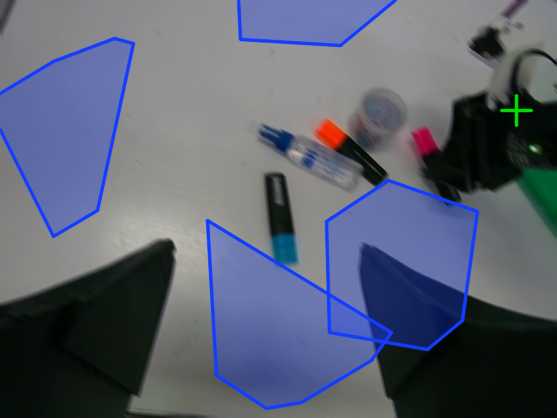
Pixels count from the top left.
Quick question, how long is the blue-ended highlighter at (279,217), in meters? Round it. 0.10 m
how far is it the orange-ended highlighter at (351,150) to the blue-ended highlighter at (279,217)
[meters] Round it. 0.13 m
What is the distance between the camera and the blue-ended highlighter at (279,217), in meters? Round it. 0.38 m
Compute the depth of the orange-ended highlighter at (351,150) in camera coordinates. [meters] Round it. 0.42 m
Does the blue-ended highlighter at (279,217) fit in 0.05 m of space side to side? yes
